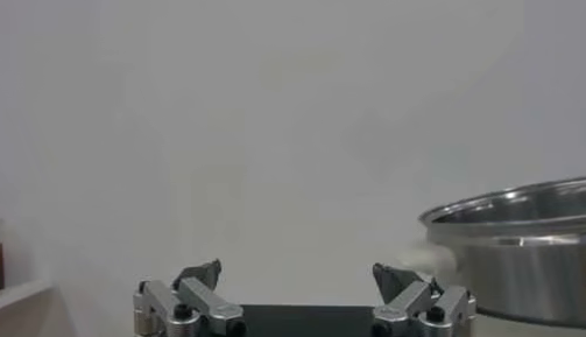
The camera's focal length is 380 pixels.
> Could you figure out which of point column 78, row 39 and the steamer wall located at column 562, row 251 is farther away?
point column 78, row 39
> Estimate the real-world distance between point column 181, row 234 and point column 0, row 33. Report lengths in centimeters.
49.7
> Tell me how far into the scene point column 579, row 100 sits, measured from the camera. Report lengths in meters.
0.713
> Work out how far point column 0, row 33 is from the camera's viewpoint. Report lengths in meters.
0.688
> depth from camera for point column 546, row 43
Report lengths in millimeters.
717
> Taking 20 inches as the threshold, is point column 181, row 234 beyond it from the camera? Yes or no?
Yes.
